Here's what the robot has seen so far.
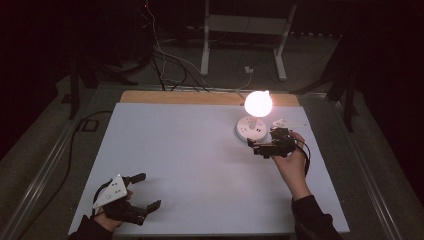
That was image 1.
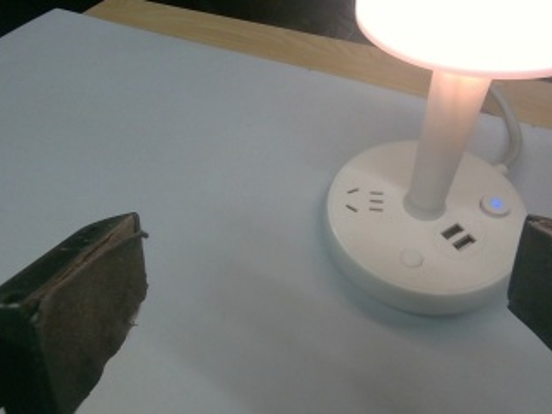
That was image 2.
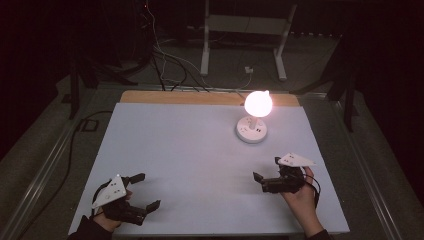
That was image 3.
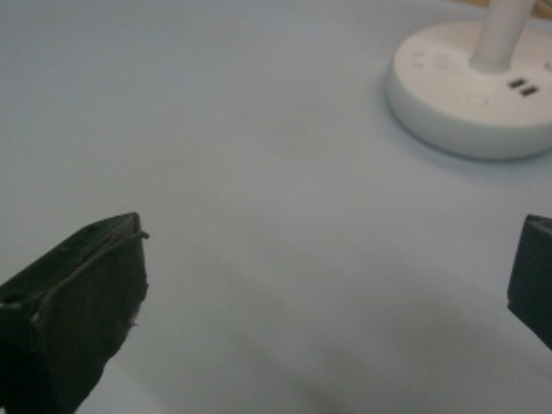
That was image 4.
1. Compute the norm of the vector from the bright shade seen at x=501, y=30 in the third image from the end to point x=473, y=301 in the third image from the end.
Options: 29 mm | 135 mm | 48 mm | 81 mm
135 mm
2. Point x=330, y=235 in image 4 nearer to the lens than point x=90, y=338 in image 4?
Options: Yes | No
No
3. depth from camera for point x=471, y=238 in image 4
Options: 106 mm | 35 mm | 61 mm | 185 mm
185 mm
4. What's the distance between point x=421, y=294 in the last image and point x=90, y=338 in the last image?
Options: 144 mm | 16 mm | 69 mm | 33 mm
144 mm
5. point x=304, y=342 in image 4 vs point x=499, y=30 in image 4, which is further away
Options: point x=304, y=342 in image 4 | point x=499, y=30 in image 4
point x=499, y=30 in image 4
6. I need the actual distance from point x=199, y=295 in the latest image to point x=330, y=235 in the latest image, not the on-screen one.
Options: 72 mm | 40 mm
72 mm
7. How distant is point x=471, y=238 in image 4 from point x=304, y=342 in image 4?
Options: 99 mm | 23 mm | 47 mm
99 mm
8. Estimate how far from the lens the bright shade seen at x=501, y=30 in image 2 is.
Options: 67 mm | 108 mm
108 mm
